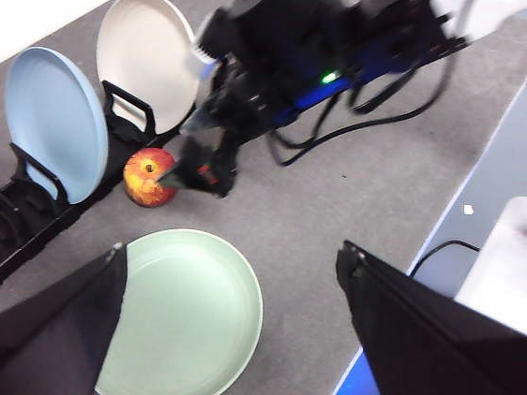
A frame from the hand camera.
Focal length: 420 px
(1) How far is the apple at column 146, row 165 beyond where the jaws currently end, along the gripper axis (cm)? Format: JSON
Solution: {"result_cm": 39.5}
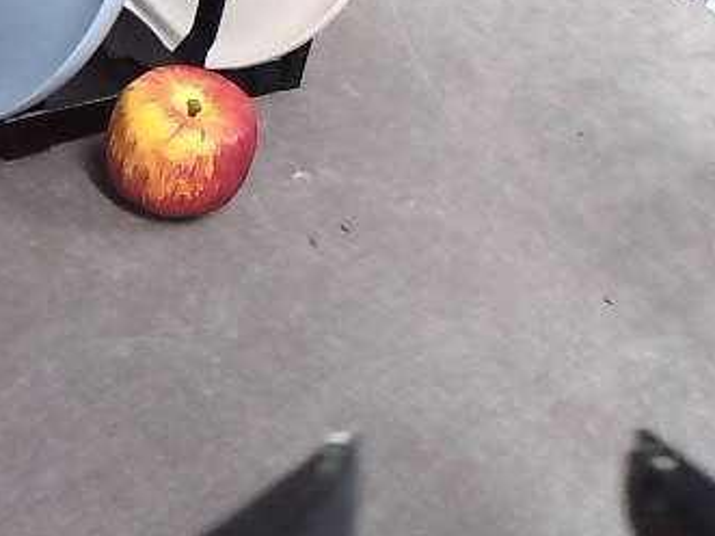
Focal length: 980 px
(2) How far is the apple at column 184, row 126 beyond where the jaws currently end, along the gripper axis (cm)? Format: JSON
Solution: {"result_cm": 35.0}
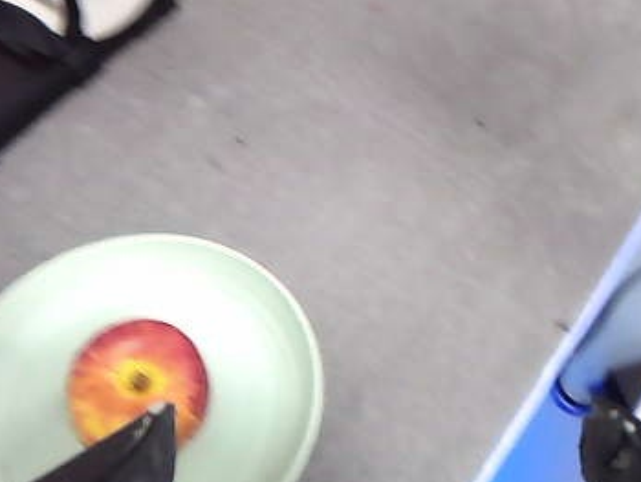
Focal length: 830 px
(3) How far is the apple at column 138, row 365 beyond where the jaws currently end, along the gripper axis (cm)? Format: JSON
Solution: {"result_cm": 27.6}
